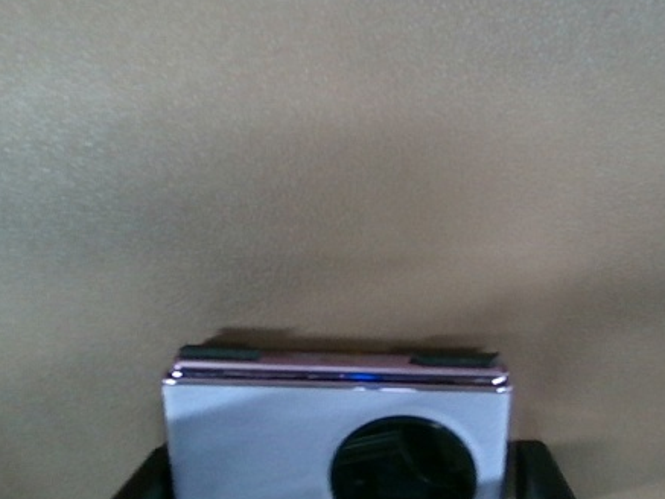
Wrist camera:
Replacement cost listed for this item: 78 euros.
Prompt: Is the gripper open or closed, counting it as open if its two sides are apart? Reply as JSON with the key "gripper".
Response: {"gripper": "open"}

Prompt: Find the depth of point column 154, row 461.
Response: 14.6 cm

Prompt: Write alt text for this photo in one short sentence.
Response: A pale, shiny-edged device with a dark round panel sits at the bottom of the view against a plain beige surface.

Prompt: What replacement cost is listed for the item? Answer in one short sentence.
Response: The listed replacement cost is 78 euros.

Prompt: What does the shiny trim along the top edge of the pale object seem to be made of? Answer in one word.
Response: Metal

